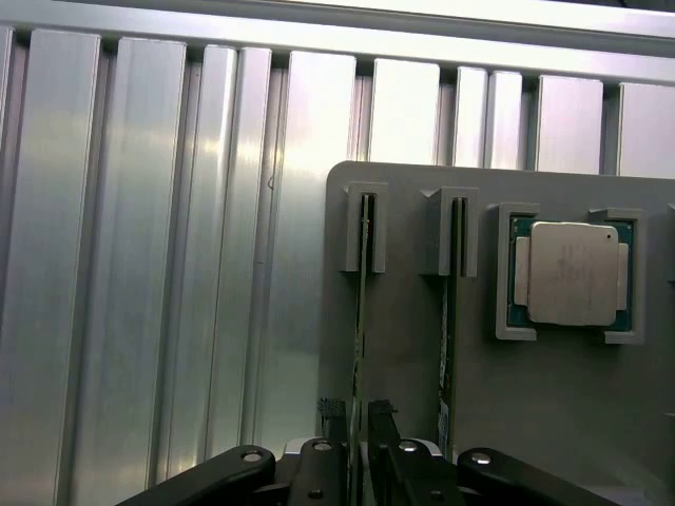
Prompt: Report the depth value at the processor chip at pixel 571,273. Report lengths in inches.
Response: Roughly 6.8 in.

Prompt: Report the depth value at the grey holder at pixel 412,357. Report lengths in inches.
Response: Roughly 7.2 in.

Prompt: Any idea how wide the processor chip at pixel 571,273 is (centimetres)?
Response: The processor chip at pixel 571,273: about 5.2 cm.

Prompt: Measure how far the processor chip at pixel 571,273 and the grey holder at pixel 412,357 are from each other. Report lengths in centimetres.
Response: approx 7.5 cm

